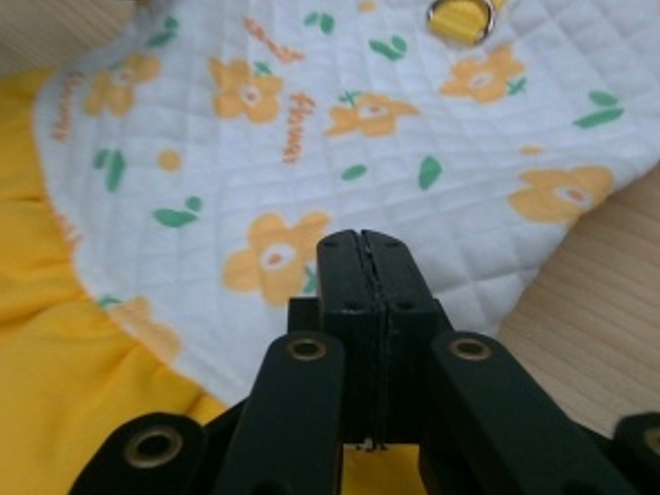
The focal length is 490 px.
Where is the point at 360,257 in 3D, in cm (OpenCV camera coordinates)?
(0.6, 0.2, 9.1)

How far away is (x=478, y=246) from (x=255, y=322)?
0.145ft

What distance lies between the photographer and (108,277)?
0.389ft

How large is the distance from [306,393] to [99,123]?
0.14 m

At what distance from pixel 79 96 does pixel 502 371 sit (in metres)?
0.17

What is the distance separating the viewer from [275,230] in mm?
111

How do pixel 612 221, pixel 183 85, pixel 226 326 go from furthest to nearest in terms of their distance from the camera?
1. pixel 183 85
2. pixel 612 221
3. pixel 226 326

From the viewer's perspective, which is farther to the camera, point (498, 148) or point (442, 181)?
point (498, 148)

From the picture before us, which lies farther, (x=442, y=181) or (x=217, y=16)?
(x=217, y=16)

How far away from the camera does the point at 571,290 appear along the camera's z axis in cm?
13.2

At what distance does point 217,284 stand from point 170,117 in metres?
0.09

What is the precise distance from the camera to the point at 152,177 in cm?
14.2

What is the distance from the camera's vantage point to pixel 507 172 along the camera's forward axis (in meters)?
0.10

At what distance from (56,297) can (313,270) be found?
7.5 centimetres

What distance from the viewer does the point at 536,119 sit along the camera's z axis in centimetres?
14.1

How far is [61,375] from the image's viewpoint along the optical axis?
105 millimetres

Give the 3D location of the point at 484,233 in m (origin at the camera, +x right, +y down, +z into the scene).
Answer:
(0.028, -0.003, 0.089)

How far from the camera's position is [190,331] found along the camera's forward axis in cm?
9.8

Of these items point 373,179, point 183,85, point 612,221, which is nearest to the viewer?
point 373,179

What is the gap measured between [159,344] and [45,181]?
0.10 metres

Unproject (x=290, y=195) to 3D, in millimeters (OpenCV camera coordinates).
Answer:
(-10, -13, 124)

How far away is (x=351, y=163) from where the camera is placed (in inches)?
4.97

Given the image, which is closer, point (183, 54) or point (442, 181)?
point (442, 181)
